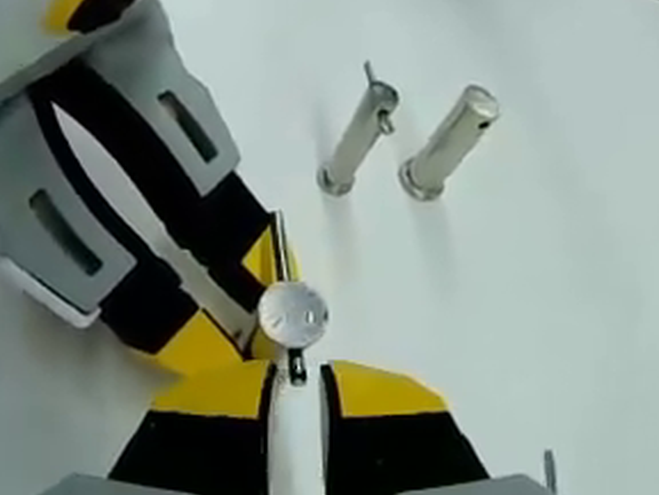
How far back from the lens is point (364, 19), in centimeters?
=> 30.6 centimeters
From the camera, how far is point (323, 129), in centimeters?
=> 24.8 centimeters
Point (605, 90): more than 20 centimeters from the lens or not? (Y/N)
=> Y
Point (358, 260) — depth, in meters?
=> 0.219 meters
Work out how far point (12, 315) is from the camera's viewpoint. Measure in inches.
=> 6.2 inches
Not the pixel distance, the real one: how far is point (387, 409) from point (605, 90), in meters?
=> 0.406 meters
